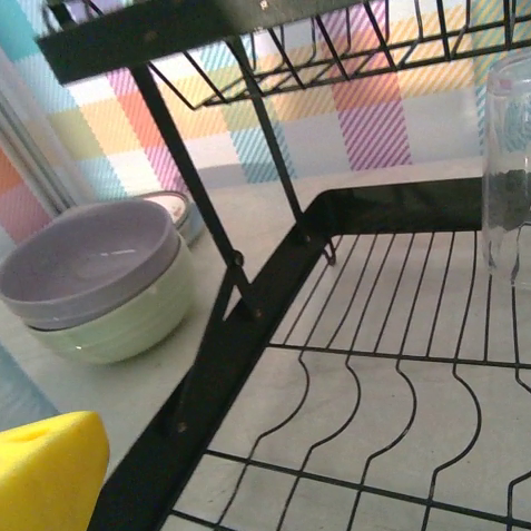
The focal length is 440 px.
<question>How far are you from the pale green bowl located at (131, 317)? Measure from the fingertips.
Options: 30 centimeters | 14 centimeters | 6 centimeters</question>
<answer>30 centimeters</answer>
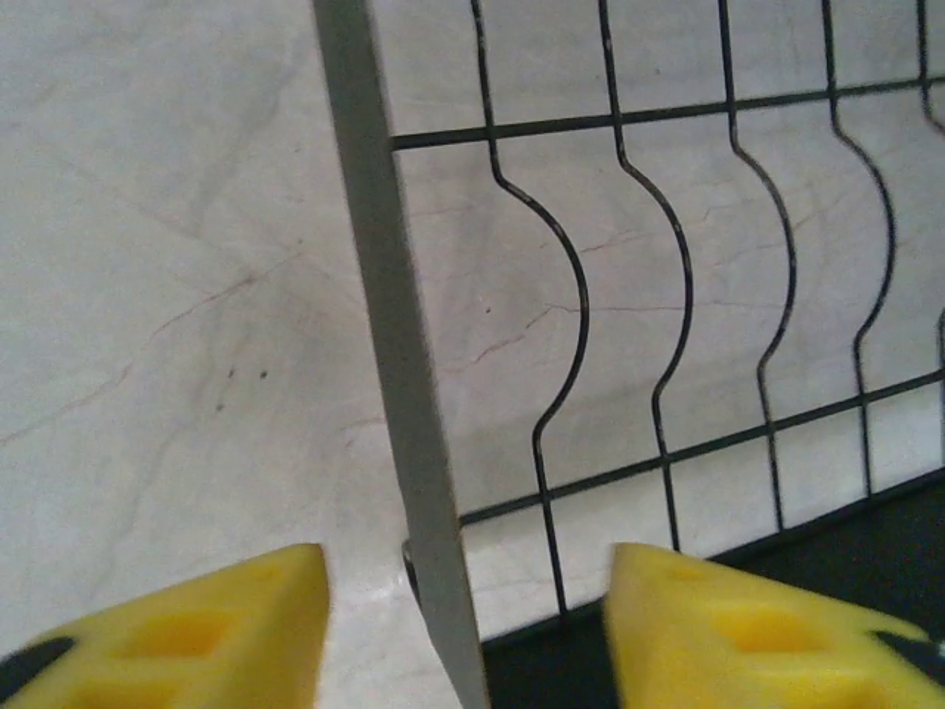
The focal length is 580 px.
<question>How far are you from the thin plate located at (387, 340)? Measure from the fingertips. Roughly is fine.</question>
<answer>7 centimeters</answer>
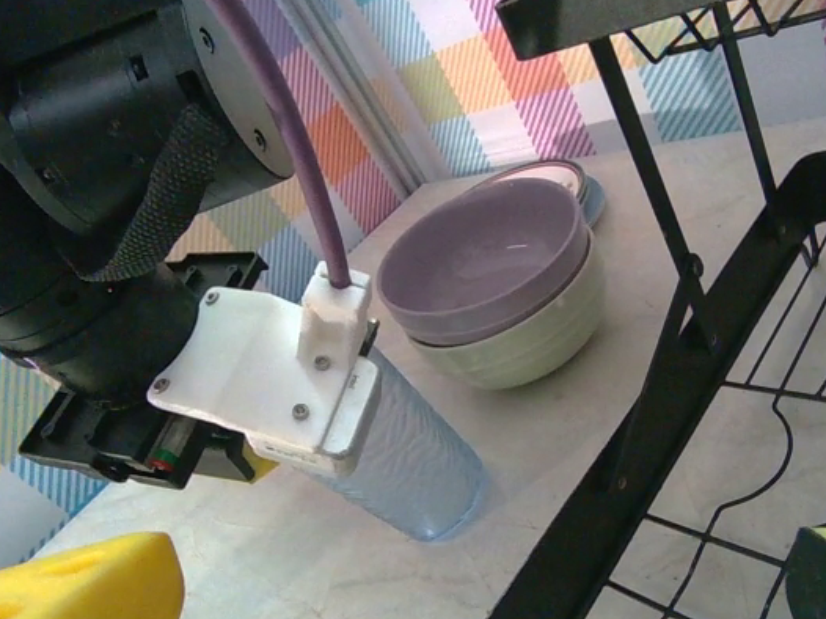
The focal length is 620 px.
<question>How far are you from the lavender bowl located at (482, 250)? Measure from the fingertips.
Options: 102 centimeters | 161 centimeters | 65 centimeters | 41 centimeters</question>
<answer>41 centimeters</answer>
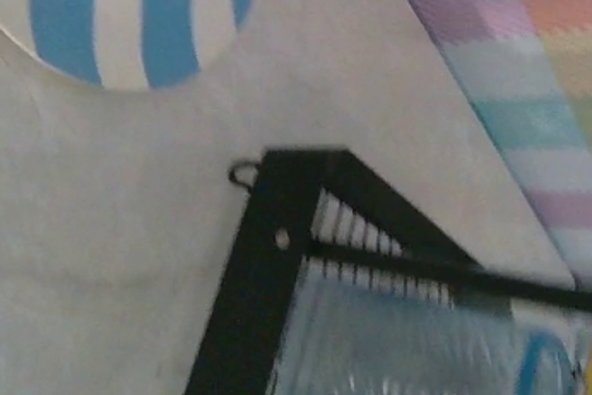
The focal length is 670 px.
<question>How far are you from the tumbler located at (406, 373)? Measure from the fingertips.
Options: 17 centimeters | 29 centimeters</question>
<answer>29 centimeters</answer>
